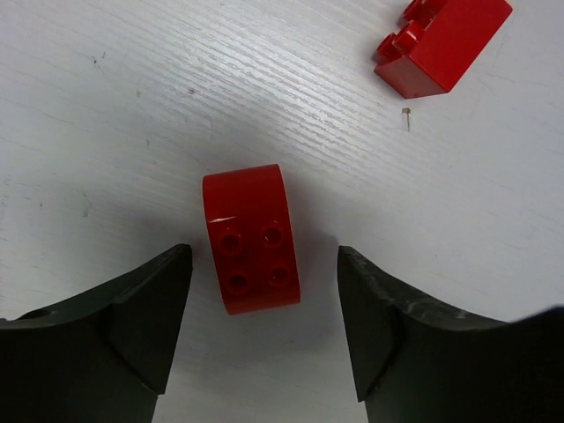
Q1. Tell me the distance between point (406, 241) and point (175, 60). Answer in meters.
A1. 0.125 m

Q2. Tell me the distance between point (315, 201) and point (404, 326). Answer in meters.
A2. 0.086 m

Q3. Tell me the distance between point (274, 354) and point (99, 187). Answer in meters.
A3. 0.111 m

